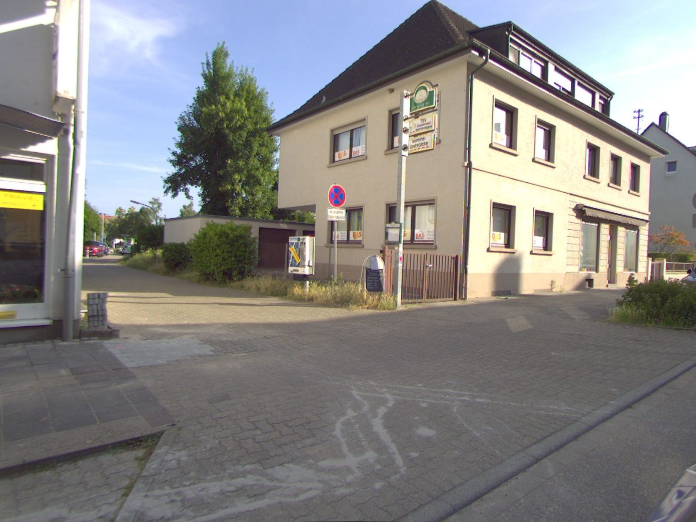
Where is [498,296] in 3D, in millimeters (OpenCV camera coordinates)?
(4585, 1047, 13155)

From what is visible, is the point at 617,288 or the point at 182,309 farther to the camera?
the point at 617,288

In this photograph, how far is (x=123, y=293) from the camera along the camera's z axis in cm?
1217

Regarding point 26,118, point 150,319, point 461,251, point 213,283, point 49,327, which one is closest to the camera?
point 26,118

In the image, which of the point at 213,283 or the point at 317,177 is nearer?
the point at 213,283

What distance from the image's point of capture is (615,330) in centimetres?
843

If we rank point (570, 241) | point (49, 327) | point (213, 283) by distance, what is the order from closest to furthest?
point (49, 327)
point (213, 283)
point (570, 241)

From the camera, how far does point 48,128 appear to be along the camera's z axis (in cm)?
569

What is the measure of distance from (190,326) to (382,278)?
15.6ft

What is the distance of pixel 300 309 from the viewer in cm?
993

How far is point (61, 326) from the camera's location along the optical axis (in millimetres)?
6131

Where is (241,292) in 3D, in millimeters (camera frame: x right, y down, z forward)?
(-3271, 915, 13305)

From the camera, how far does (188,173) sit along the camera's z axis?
3071 centimetres

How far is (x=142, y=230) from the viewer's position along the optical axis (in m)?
33.2

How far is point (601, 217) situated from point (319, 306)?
582 inches

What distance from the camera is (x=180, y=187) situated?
1314 inches

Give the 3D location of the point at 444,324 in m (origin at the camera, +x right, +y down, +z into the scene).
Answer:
(1.92, 1.21, 8.55)

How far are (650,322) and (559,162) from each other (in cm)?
857

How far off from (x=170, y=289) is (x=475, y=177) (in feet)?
32.3

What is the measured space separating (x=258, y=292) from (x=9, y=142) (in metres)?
8.02

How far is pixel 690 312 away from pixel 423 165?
25.9 feet

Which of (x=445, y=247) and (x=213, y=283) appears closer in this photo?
(x=445, y=247)

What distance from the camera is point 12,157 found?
19.0 ft
